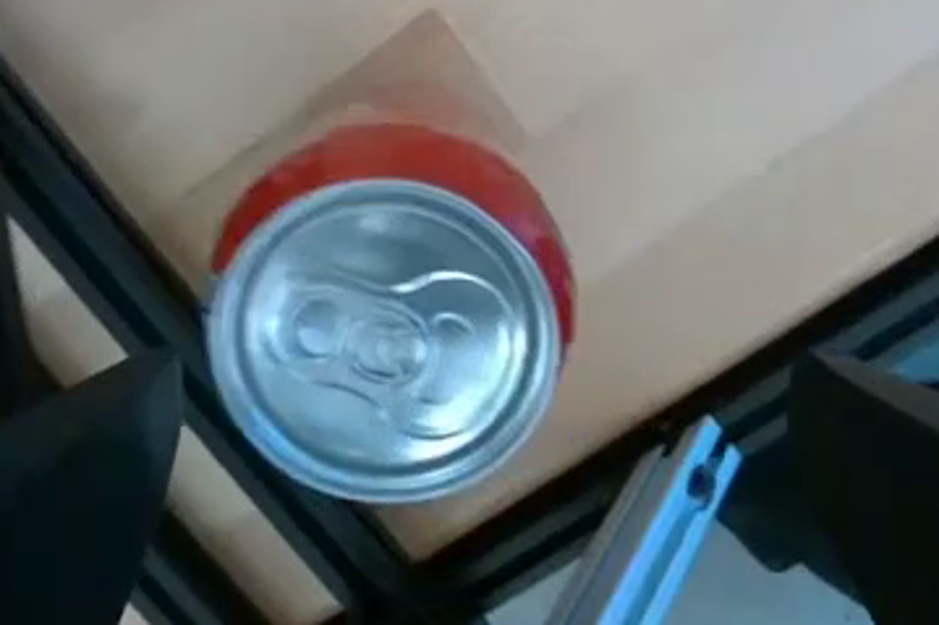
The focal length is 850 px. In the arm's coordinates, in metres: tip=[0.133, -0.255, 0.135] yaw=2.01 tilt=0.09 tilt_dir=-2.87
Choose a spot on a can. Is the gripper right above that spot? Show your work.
Can: pixel (393, 302)
Going straight down, the gripper lands at: (460, 320)
Error right in the image ~ -0.011 m
Error up in the image ~ 0.003 m
Image right, in the arm's axes = (cos(yaw), sin(yaw)) = (cos(2.01), sin(2.01)) = (-0.425, 0.905)
Image up, in the arm's axes = (-sin(yaw), cos(yaw)) = (-0.905, -0.425)
Move = error right * image right + error up * image up = -0.011 * (-0.425, 0.905) + 0.003 * (-0.905, -0.425) = (0.002, -0.011) m
New position = tip + move = (0.133, -0.255) + (0.002, -0.011) = (0.135, -0.266) m
Distance to move = sqrt(0.002**2 + (-0.011)**2) = 0.011 m
Lined up (within 0.02 m)? 0.011 < 0.02, so yes
